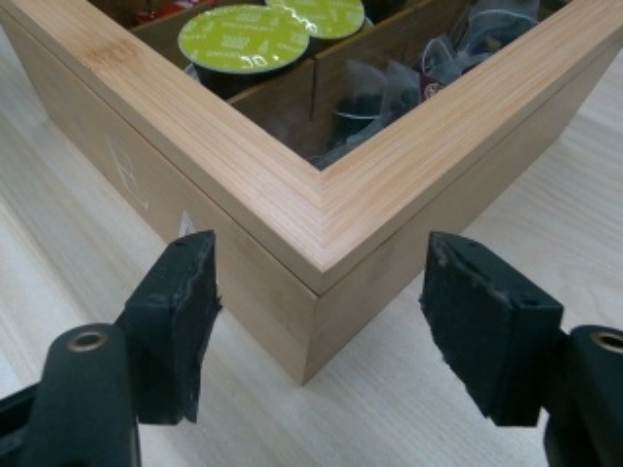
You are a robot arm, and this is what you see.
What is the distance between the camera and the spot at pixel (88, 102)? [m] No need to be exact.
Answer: 0.17
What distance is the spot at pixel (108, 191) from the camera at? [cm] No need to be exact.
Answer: 22
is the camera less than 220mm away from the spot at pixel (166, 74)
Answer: yep
